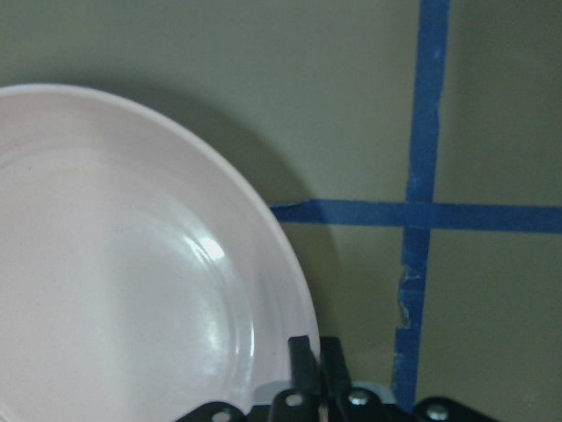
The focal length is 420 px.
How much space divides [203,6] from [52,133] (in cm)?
7.1

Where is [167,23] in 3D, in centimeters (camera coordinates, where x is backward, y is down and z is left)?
(-15.7, -7.0, 4.2)

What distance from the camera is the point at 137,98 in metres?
0.164

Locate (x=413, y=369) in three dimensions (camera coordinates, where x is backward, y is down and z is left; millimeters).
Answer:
(-173, 65, -54)

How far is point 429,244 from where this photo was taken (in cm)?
16.1

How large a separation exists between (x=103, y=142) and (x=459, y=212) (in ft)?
0.435

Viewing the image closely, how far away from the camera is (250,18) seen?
15.3 centimetres

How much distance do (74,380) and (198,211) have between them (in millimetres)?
96

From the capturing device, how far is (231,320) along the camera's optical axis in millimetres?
165

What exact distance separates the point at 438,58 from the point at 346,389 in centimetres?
11.3

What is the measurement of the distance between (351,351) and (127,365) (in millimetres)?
93

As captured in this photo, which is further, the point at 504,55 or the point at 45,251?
the point at 45,251

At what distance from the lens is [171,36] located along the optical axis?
158 millimetres

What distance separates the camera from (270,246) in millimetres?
151

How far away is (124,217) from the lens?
0.530ft

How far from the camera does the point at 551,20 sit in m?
0.140

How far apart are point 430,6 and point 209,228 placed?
11.0 centimetres

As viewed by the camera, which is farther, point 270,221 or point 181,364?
point 181,364

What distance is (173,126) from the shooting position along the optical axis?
0.467 feet

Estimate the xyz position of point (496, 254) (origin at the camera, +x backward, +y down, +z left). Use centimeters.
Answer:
(-15.9, 1.6, -8.1)
